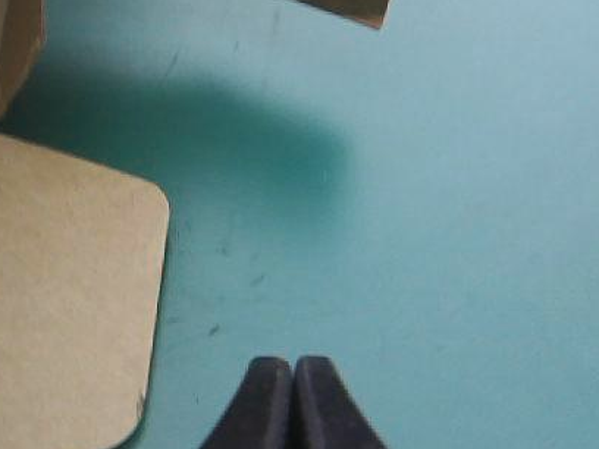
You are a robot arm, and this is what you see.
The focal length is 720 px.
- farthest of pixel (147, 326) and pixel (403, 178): pixel (403, 178)
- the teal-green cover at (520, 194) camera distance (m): 0.368
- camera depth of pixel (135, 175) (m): 0.345
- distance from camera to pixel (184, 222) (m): 0.333
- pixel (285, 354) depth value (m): 0.301
